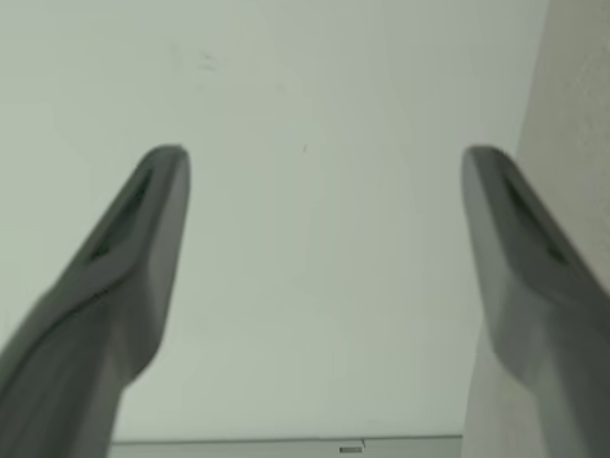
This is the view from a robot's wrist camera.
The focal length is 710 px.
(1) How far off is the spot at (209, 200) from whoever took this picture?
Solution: 30.6 inches.
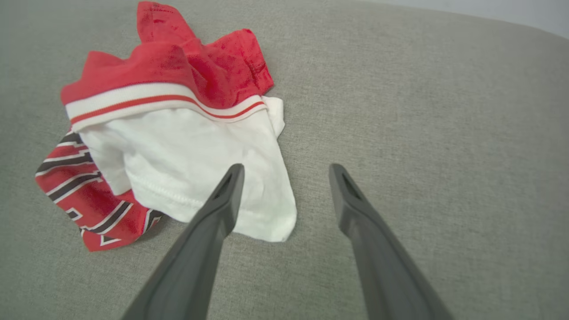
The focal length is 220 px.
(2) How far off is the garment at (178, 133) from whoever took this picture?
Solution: 5.4 inches.
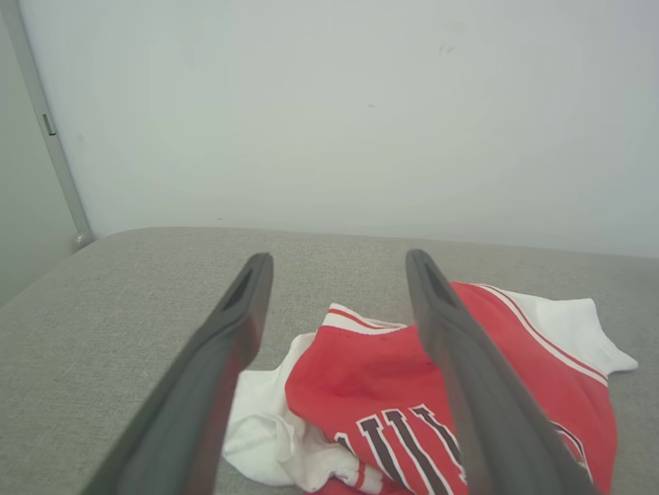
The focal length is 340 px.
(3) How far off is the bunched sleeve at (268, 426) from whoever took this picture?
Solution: 9.1 inches.
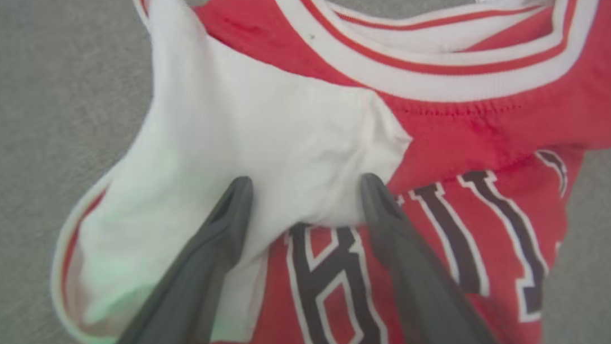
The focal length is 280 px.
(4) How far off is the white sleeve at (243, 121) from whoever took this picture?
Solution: 4.4 inches.
